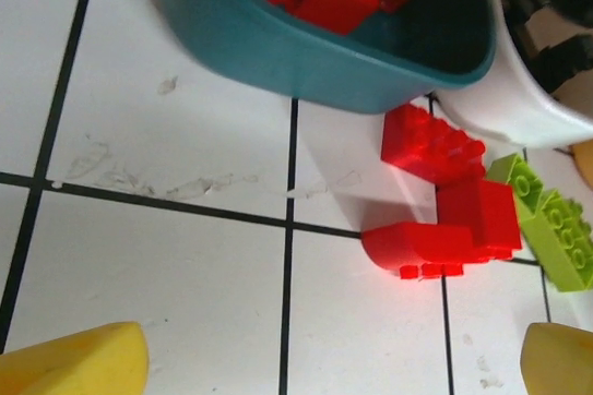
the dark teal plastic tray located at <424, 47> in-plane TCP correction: Right: 5.4 cm, up: 3.3 cm
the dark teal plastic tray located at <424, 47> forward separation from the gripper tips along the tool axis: 19.1 cm
